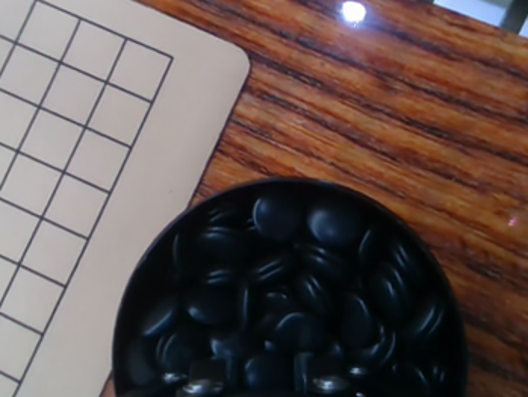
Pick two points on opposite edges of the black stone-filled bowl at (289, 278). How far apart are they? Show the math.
Physical size ≈ 12.0 cm
Edge pixels: (128, 282), (453, 294)
Size in the image = √((453 - 128)² + (294 - 282)²) = 325 px
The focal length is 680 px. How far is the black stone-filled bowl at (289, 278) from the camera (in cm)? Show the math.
Depth = focal length · physical size / size in the image = 680 · 12.0 / 325 = 25.1 cm
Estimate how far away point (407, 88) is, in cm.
30.3
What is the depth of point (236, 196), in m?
0.26
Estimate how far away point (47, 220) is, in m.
0.31
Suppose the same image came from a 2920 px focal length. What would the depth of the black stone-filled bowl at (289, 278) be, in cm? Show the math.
Depth = focal length · physical size / size in the image = 2920 · 12.0 / 325 = 107.8 cm
